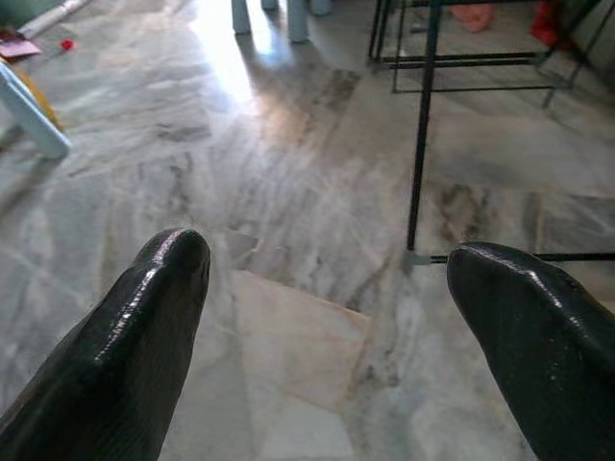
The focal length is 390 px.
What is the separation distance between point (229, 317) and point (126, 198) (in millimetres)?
461

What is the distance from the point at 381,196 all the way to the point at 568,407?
37.51 inches

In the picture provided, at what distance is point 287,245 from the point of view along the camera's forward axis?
0.921 m

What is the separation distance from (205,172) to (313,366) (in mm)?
607

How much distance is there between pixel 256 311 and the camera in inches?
32.55

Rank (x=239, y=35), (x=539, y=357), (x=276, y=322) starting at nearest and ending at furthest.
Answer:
(x=539, y=357)
(x=276, y=322)
(x=239, y=35)

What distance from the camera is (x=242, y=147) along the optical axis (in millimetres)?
1130

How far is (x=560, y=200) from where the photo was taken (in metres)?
0.961

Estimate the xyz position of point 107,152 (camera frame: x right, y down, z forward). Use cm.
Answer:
(-59.2, -22.7, 114.0)

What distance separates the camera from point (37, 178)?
1085mm

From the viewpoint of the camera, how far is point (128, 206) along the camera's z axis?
1.011 meters

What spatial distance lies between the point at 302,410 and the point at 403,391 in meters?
0.189

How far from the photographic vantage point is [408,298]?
83.0cm

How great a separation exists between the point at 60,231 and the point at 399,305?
83.5cm

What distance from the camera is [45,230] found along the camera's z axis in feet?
3.191

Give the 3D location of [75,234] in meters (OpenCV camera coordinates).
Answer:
(-0.577, 0.013, 0.961)

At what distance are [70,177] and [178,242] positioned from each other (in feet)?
3.908

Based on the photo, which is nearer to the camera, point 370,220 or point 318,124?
point 370,220

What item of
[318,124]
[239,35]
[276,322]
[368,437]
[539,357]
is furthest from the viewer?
[239,35]

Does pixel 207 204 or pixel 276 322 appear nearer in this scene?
pixel 276 322

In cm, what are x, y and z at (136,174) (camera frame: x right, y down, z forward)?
(-47.8, -15.3, 108.0)

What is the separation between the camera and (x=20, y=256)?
92.9cm

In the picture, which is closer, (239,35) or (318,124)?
(318,124)
